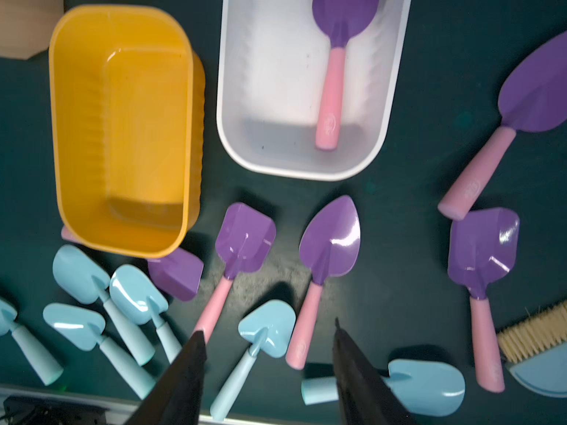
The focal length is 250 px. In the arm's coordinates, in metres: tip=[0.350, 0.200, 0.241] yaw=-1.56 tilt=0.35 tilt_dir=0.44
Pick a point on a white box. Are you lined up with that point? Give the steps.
White box: at (301, 173)
Where the gripper would land: (292, 223)
Gap right in the picture ≈ 0.011 m
Gap up in the picture ≈ 0.061 m
Picture right, in the arm's axes = (cos(yaw), sin(yaw)) = (cos(-1.56), sin(-1.56)) = (0.011, -1.000)
Picture up, in the arm's axes = (-sin(yaw), cos(yaw)) = (1.000, 0.011)
Move = gap right × picture right + gap up × picture up = 0.011 × (0.011, -1.000) + 0.061 × (1.000, 0.011) = (0.061, -0.010) m
New position = tip + move = (0.350, 0.200) + (0.061, -0.010) = (0.411, 0.190) m
Distance to move = √(0.061² + (-0.010)²) = 0.062 m
Lined up (within 0.02 m)? 0.062 ≥ 0.02, so no
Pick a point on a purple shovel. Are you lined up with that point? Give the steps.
Purple shovel: at (334, 72)
Where the gripper would land: (292, 223)
Gap right in the picture ≈ 0.043 m
Gap up in the picture ≈ 0.160 m
Picture right, in the arm's axes = (cos(yaw), sin(yaw)) = (cos(-1.56), sin(-1.56)) = (0.011, -1.000)
Picture up, in the arm's axes = (-sin(yaw), cos(yaw)) = (1.000, 0.011)
Move = gap right × picture right + gap up × picture up = 0.043 × (0.011, -1.000) + 0.160 × (1.000, 0.011) = (0.160, -0.041) m
New position = tip + move = (0.350, 0.200) + (0.160, -0.041) = (0.510, 0.159) m
Distance to move = √(0.160² + (-0.041)²) = 0.165 m
Lined up (within 0.02 m)? 0.165 ≥ 0.02, so no
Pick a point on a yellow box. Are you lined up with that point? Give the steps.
Yellow box: at (58, 133)
Where the gripper would land: (292, 223)
Gap right in the picture ≈ -0.260 m
Gap up in the picture ≈ 0.101 m
Picture right, in the arm's axes = (cos(yaw), sin(yaw)) = (cos(-1.56), sin(-1.56)) = (0.011, -1.000)
Picture up, in the arm's axes = (-sin(yaw), cos(yaw)) = (1.000, 0.011)
Move = gap right × picture right + gap up × picture up = -0.260 × (0.011, -1.000) + 0.101 × (1.000, 0.011) = (0.098, 0.261) m
New position = tip + move = (0.350, 0.200) + (0.098, 0.261) = (0.448, 0.461) m
Distance to move = √(0.098² + 0.261²) = 0.279 m
Lined up (within 0.02 m)? 0.279 ≥ 0.02, so no
